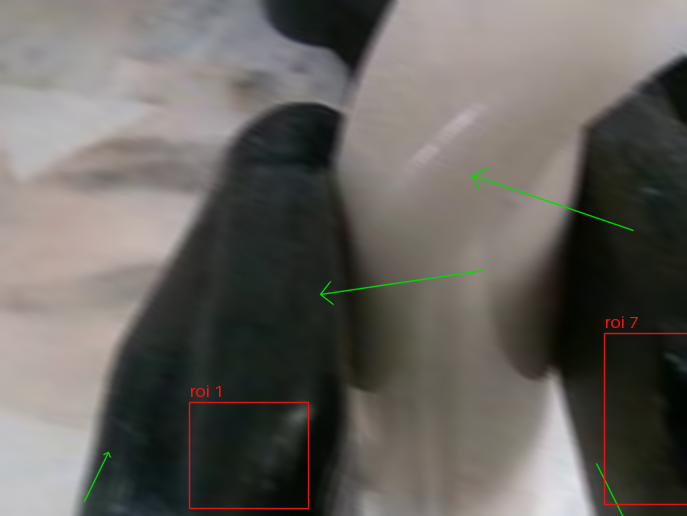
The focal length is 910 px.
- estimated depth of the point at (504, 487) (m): 0.108
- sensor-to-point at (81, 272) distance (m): 1.010
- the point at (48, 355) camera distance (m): 0.947
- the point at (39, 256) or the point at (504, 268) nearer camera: point at (504, 268)
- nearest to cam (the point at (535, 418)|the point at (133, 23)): point at (535, 418)
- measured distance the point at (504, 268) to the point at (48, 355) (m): 0.938
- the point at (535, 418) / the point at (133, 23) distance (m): 1.302
